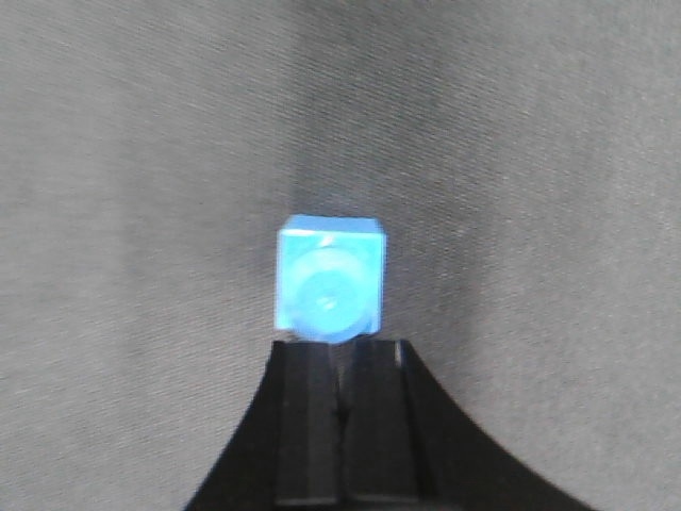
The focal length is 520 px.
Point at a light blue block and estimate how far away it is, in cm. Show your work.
Position in the image: (330, 258)
Edges: (277, 276), (382, 282)
Size in the image = sqrt((382 - 277)^2 + (282 - 276)^2) = 105 px
True size: about 3.1 cm
Distance = focal length * true size / size in the image = 520 * 3.1 / 105 = 15.4 cm
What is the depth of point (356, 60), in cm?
18.2
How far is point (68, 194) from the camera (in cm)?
18.7
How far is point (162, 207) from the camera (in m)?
0.19
